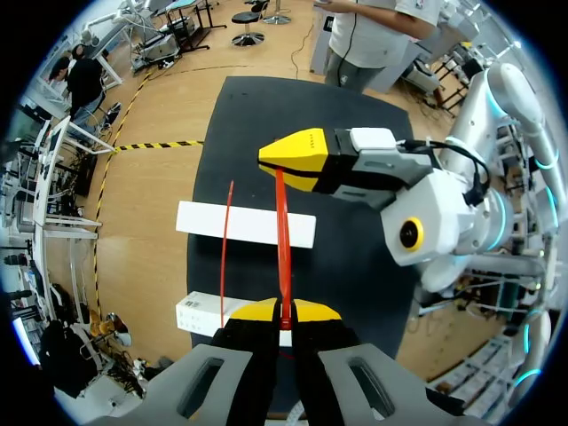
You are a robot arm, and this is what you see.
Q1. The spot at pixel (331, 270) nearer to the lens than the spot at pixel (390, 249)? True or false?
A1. false

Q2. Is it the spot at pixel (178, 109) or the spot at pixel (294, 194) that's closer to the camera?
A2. the spot at pixel (294, 194)

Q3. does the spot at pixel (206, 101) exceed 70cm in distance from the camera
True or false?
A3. true

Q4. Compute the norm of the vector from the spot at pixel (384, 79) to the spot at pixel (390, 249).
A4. 193.4cm

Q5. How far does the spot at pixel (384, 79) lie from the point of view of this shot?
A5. 124.7cm

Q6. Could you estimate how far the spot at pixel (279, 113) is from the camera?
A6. 48.7cm

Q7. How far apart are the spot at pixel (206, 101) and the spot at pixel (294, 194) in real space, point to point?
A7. 141.5cm

